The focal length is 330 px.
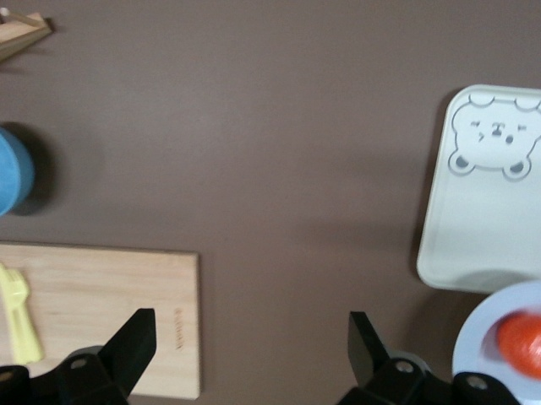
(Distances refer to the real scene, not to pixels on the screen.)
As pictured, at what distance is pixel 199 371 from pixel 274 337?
13.2 centimetres

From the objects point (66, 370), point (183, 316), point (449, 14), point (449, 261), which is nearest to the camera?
point (66, 370)

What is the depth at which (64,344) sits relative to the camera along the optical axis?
0.507 metres

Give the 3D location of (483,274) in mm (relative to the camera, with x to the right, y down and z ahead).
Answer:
(294, 96, 454)

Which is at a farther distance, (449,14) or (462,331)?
(462,331)

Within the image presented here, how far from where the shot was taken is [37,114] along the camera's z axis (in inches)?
17.73

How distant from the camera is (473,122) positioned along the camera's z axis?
0.414 m

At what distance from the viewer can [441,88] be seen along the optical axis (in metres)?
0.411

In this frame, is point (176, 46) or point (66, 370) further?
point (176, 46)

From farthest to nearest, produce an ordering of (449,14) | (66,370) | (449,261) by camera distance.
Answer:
(449,261) > (449,14) > (66,370)

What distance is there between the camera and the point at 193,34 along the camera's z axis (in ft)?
1.366

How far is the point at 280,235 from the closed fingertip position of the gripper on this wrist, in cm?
30.1

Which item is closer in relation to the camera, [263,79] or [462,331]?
[263,79]

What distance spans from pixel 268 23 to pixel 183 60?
119 millimetres

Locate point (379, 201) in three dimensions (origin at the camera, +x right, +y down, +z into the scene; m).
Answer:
(0.145, -0.007, 0.445)

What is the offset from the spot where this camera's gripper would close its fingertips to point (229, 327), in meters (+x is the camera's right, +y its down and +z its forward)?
(-0.056, 0.123, 0.333)

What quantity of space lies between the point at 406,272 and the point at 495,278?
12.4cm

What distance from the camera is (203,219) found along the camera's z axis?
46.5 centimetres

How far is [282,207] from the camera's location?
455 mm

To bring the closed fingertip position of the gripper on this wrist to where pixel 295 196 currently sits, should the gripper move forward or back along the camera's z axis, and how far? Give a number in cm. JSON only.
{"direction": "forward", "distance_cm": 28.6}

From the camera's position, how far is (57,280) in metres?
0.485

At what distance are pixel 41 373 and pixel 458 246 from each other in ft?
2.180

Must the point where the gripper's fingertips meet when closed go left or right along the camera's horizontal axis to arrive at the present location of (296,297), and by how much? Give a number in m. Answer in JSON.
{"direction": "right", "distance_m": 0.044}

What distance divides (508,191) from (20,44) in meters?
0.667

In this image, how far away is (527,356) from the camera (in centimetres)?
42.5

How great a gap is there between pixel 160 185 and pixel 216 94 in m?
0.148

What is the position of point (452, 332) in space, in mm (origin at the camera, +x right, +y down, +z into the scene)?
(264, 186, 478)
